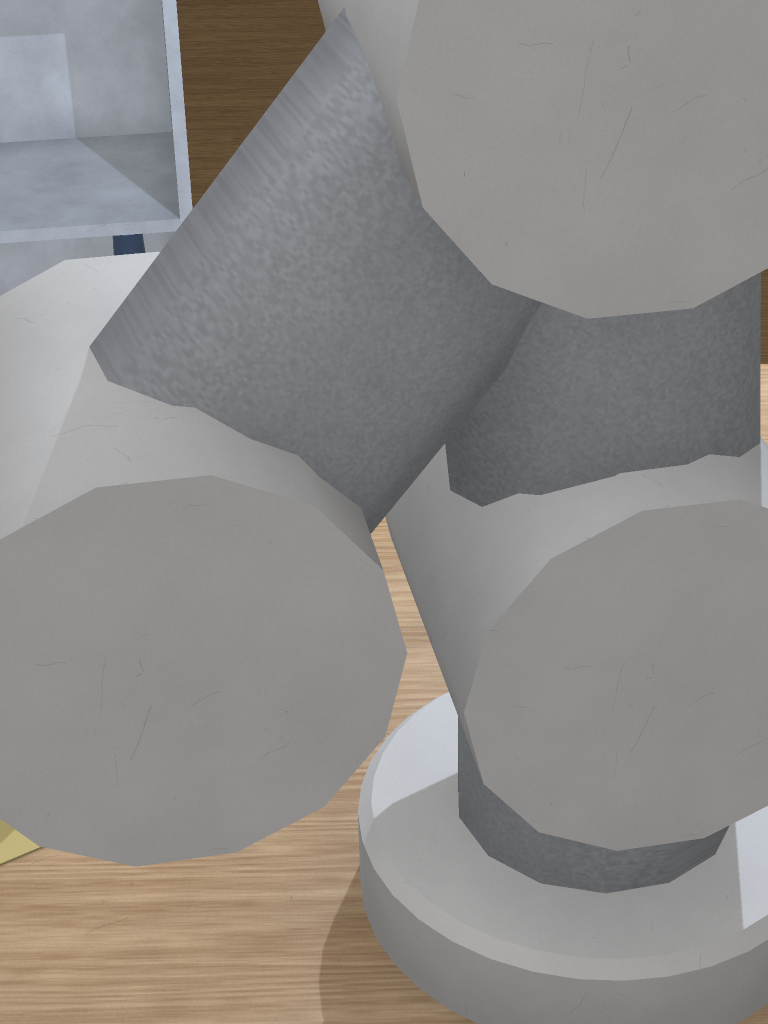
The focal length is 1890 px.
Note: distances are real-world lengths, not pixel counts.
> How far is the spot at (x=537, y=285) from the spot at (x=627, y=670)?
approx. 0.109 meters
> Estimate depth: the spot at (x=457, y=843).
approx. 0.543 meters
> Please report the distance between the lens and the spot at (x=712, y=789).
approx. 0.487 meters
> Checking: how far is the spot at (x=151, y=247) from my camera right now?
approx. 1.917 meters
> How far away from the viewer does the spot at (x=537, y=285) sit?
approx. 0.401 meters
> Say whether the spot at (x=390, y=724) sits closer to the lens than the spot at (x=627, y=670) does. Reply YES or NO.
NO
> What's the z-distance of the spot at (x=243, y=977) from the camera?
approx. 0.547 meters
> how far the spot at (x=457, y=843) from the spot at (x=390, y=724)
approx. 0.107 meters
